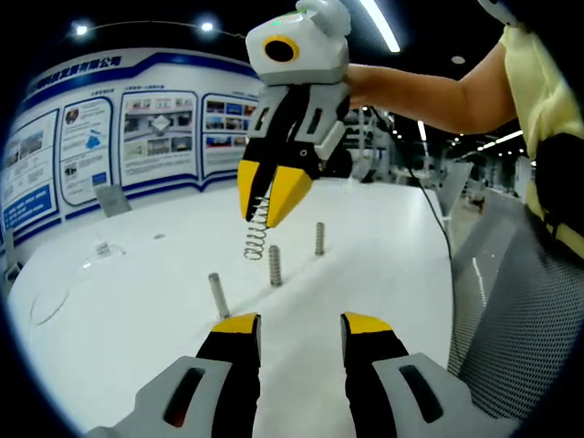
The nearer to the camera, of the bare pin seen at (218,295) and point (290,85), is point (290,85).
The nearer to the camera, of point (356,213) and point (218,303), is point (218,303).
The nearer to the camera, of point (299,250) and point (427,164), is point (299,250).
The nearer to the camera, of point (328,111) and point (428,330), is point (328,111).
The actual distance between point (328,111) and the bare pin seen at (218,295) is close to 7.7in.
The distance from point (428,330) to point (427,164) is 190.6in.
